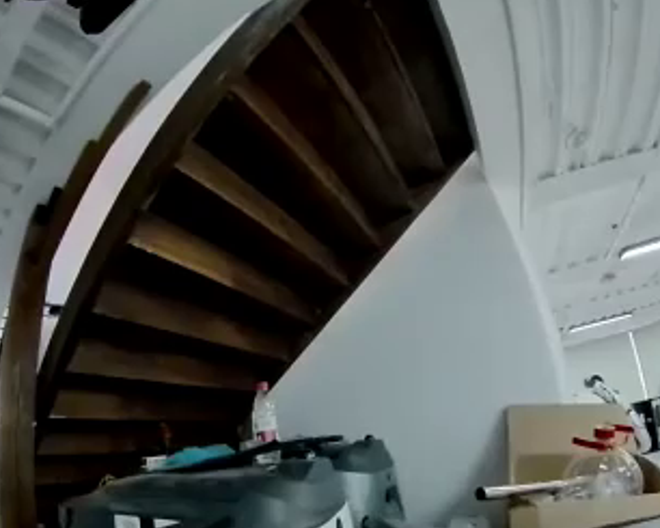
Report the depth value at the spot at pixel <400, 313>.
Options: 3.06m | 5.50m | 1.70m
1.70m
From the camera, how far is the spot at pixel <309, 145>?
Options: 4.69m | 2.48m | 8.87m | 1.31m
1.31m
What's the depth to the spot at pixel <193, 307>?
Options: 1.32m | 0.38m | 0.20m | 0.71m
1.32m
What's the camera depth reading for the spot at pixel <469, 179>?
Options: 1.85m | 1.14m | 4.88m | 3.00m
1.85m
